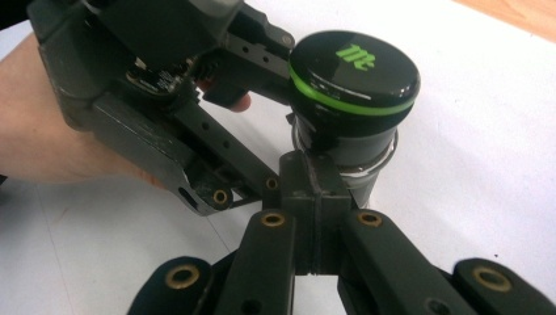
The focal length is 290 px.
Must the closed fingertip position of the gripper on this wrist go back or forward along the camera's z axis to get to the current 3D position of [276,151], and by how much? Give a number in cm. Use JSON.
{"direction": "forward", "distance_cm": 9.3}

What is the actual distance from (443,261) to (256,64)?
14.5 centimetres

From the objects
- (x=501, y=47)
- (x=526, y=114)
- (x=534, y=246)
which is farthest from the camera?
(x=501, y=47)

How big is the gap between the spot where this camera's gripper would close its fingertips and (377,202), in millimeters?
88

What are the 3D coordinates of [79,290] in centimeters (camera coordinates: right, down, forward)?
(-11.9, 8.0, 17.0)

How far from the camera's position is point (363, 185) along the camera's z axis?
100 mm

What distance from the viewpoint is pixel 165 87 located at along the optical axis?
0.09 metres

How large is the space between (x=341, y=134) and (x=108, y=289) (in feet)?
0.55

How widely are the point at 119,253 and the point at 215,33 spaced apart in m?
0.17

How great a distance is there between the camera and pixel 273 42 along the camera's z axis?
132 mm

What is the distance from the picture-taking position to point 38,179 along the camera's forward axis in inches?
5.26

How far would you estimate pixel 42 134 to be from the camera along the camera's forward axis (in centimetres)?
11.8

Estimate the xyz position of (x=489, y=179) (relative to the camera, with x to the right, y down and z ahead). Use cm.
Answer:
(13.4, 1.4, 17.9)

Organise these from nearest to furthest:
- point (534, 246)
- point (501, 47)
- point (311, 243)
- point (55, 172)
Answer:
point (311, 243), point (55, 172), point (534, 246), point (501, 47)

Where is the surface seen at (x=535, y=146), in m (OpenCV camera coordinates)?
(0.170, -0.007, 0.186)

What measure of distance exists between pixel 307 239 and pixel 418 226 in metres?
0.12

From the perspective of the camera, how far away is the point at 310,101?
84mm

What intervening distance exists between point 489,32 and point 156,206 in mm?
305

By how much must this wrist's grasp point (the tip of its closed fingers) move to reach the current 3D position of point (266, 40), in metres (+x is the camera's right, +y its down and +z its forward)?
(-0.014, -0.060, 0.019)

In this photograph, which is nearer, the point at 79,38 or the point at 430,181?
the point at 79,38

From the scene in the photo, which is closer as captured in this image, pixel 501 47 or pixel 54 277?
pixel 54 277

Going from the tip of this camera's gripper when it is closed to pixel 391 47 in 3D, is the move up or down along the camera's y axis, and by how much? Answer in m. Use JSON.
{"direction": "up", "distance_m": 0.042}

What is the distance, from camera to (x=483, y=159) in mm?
186

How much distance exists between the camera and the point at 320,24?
275 mm

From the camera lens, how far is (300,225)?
75mm

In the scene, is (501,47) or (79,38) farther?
(501,47)

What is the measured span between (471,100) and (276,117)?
14.6cm
